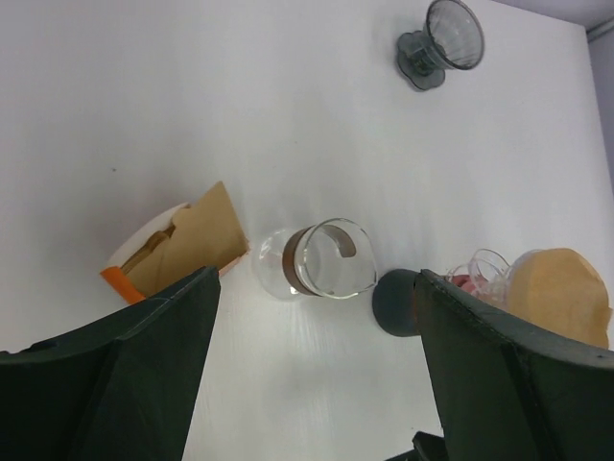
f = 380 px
<question>Let me know the depth of the spot at x=38, y=360. Report lengths in centimeters. Roughly is fine.</question>
<answer>6 centimeters</answer>
<question>Depth estimate for the spot at x=389, y=284, please. Report lengths in centimeters. Roughly is fine.</question>
<answer>49 centimeters</answer>
<question>Need depth of the spot at x=434, y=329 from the camera. Report lengths in centimeters. Roughly is fine.</question>
<answer>12 centimeters</answer>
<question>Where along the depth axis is the spot at x=390, y=244, counting from the camera? Report lengths in centimeters. Roughly is fine.</question>
<answer>52 centimeters</answer>
<question>How far back from the lens is the spot at x=193, y=154? Report lengths in centimeters. Roughly is fine.</question>
<answer>42 centimeters</answer>
